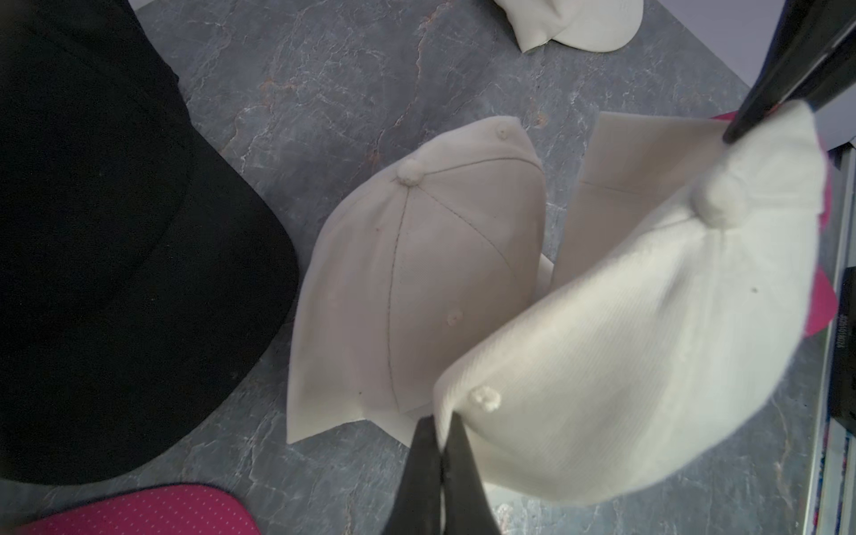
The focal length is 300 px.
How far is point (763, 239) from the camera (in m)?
0.076
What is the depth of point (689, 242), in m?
0.075
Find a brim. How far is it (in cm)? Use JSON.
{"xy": [604, 26], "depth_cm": 35.8}
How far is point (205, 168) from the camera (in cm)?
19.2
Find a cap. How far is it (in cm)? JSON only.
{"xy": [423, 270], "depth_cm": 14.5}
